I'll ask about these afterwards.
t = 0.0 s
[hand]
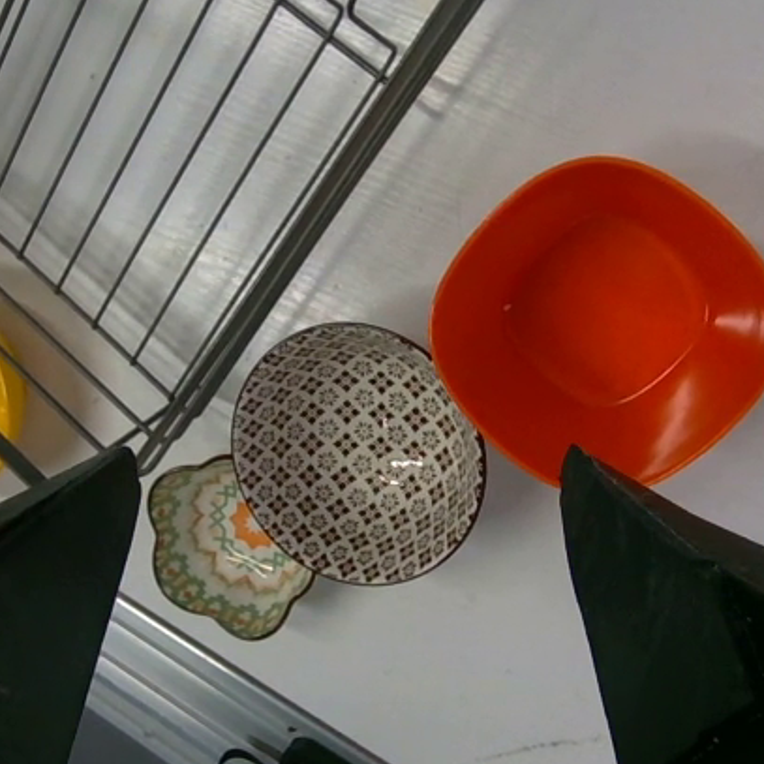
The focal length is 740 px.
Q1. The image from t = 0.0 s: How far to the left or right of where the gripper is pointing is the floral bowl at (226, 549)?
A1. Left by 76 millimeters.

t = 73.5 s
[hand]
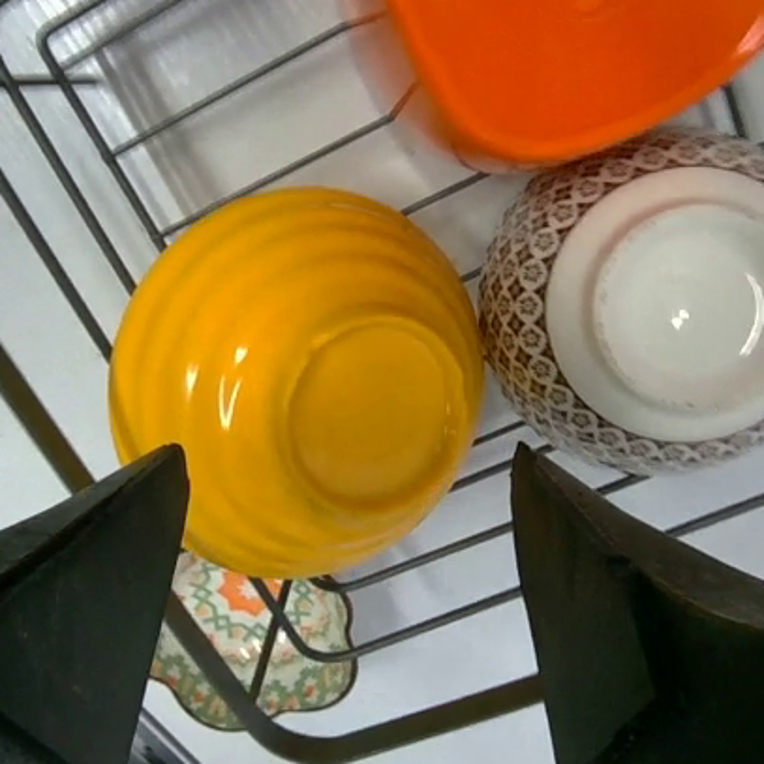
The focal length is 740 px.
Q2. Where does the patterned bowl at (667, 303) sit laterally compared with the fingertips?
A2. Right by 82 millimeters.

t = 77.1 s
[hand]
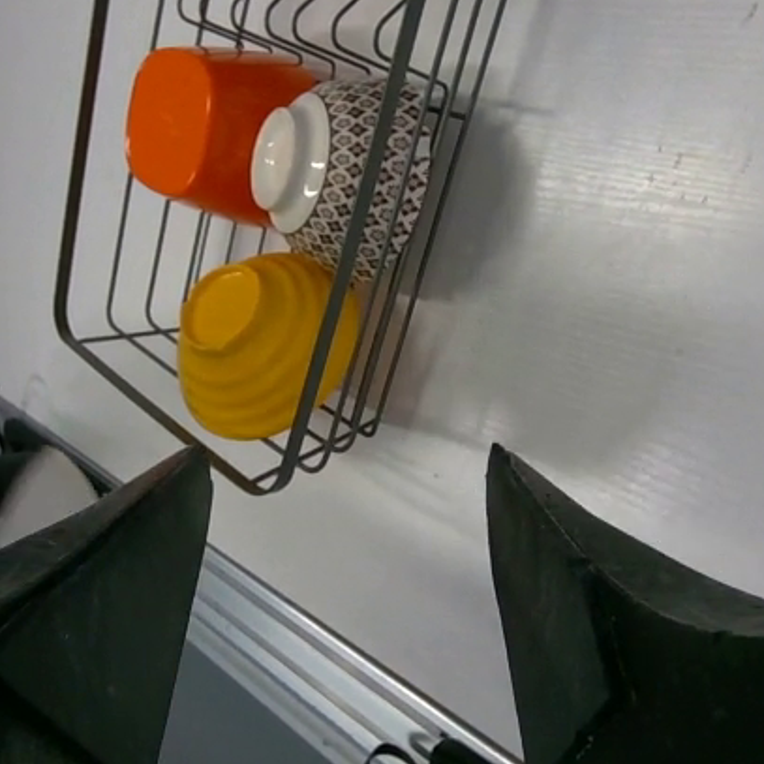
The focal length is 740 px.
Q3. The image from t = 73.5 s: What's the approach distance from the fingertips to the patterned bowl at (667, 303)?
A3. 55 millimeters.

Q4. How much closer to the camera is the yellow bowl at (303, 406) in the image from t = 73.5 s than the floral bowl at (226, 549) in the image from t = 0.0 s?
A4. 221 millimeters.

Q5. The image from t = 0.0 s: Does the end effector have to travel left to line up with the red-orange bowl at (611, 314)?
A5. No.

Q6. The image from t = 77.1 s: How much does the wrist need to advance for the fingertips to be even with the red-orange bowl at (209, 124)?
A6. 289 millimeters.

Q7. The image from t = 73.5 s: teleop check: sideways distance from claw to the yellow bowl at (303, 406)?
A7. Left by 12 millimeters.

